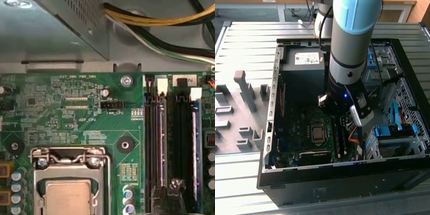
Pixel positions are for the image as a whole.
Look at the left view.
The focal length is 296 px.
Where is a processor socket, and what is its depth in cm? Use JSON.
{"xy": [68, 202], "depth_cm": 19.2}
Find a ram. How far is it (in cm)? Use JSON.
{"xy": [196, 137], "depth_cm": 18.3}
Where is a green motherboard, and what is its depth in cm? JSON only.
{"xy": [60, 109], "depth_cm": 20.0}
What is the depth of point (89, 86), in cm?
20.2
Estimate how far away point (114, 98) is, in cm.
20.1
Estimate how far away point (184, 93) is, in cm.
19.0
